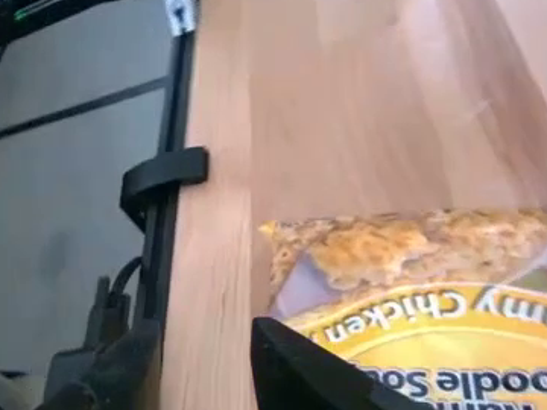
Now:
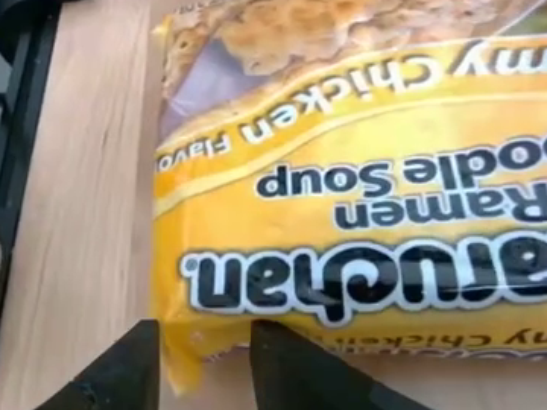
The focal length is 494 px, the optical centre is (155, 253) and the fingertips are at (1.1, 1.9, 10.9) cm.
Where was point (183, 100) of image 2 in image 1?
[284, 299]
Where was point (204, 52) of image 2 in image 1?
[299, 262]
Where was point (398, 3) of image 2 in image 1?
[438, 248]
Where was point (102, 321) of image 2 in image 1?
out of view
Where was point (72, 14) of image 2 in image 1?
[188, 194]
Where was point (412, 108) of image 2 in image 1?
[445, 332]
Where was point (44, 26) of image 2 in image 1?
[167, 203]
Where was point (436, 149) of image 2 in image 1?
[460, 366]
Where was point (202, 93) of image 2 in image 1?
[298, 295]
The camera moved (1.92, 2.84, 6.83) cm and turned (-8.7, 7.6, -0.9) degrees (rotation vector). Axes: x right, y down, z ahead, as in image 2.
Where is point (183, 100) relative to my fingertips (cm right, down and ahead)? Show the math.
Match in image 1: (284, 299)
Lens distortion: small
With the camera's turn undone = (284, 299) rotated by (8.7, -7.6, 0.9) degrees = (215, 225)
Parallax in y = 225 - 100 = 125 px
Pixels from centre = 225 - 253 = -28 px
Depth = (focal length * move down - pixels from centre * move ahead) / parallax = (494 * 2.84 - (-28) * 6.83) / 125 = (1402.96 - (-191.24)) / 125 = 1594.2 / 125 = 12.8 cm
Right of the camera = (x - centre x) * depth / focal length = (183 - 155) * 12.8 / 494 = 0.7 cm
Down from the camera = (y - centre y) * depth / focal length = (100 - 253) * 12.8 / 494 = -4.0 cm
From the fingertips = (right, down, depth) - fingertips = (0.7, -4.0, 12.8) - (1.1, 1.9, 10.9) = (-0.4, -5.9, 1.9) cm
Between the fingers? no
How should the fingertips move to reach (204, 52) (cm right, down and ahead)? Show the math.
Match in image 1: (299, 262)
Lens distortion: small
With the camera's turn undone = (299, 262) rotated by (8.7, -7.6, 0.9) degrees = (231, 189)
Parallax in y = 189 - 52 = 137 px
Pixels from centre = 189 - 253 = -64 px
Depth = (focal length * move down - pixels from centre * move ahead) / parallax = (494 * 2.84 - (-64) * 6.83) / 137 = (1402.96 - (-437.12)) / 137 = 1840.08 / 137 = 13.4 cm
Right of the camera = (x - centre x) * depth / focal length = (204 - 155) * 13.4 / 494 = 1.3 cm
Down from the camera = (y - centre y) * depth / focal length = (52 - 253) * 13.4 / 494 = -5.5 cm
From the fingertips = (right, down, depth) - fingertips = (1.3, -5.5, 13.4) - (1.1, 1.9, 10.9) = (0.2, -7.4, 2.5) cm
Between the fingers? no
